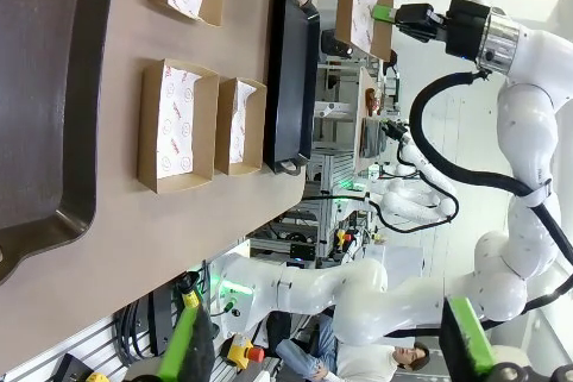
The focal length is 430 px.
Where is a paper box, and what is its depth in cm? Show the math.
Location: (177, 112)
Endpoints: (173, 190), (182, 62)
Apparent size = sqrt((182 - 173)^2 + (190 - 62)^2) = 128 px
True size ≈ 15.7 cm
Distance from the camera = focal length * true size / apparent size = 430 * 15.7 / 128 = 52.7 cm
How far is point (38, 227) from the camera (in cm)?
29.4
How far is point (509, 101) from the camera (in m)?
0.606
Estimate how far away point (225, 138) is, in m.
0.610
